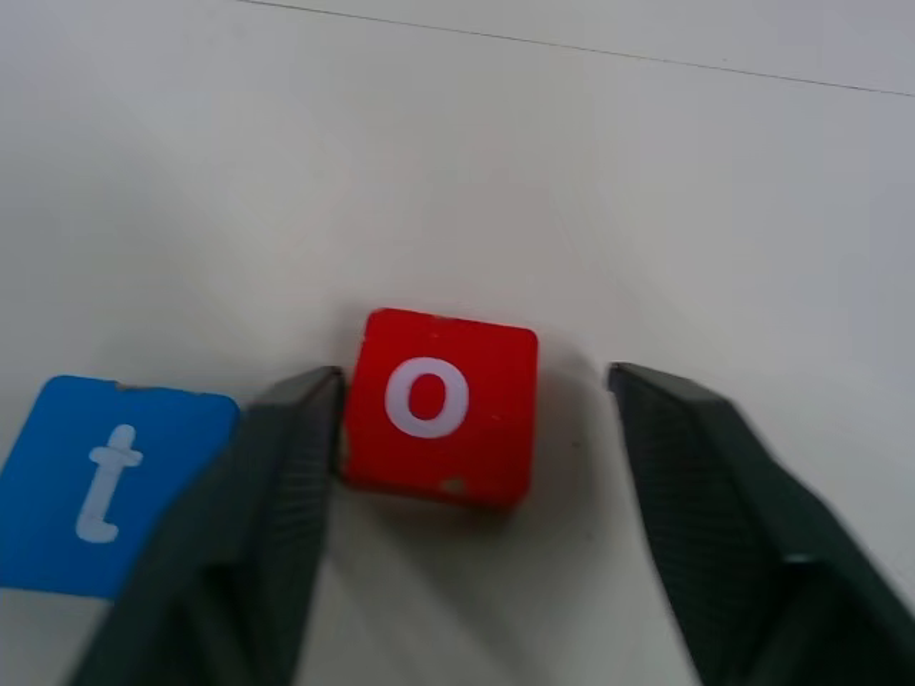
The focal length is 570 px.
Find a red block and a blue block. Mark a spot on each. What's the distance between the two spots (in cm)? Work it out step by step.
Red block: at (439, 403), depth ≈ 9.3 cm
Blue block: at (100, 483), depth ≈ 8.3 cm
Offset across the image ≈ 5.1 cm
Depth offset = 9.3 - 8.3 = 1.0 cm
Total distance = √(offset across the image² + depth offset²) = √(5.1² + 1.0²) = 5.2 cm
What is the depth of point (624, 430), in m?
0.10
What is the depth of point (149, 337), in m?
0.10
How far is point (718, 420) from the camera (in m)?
0.07
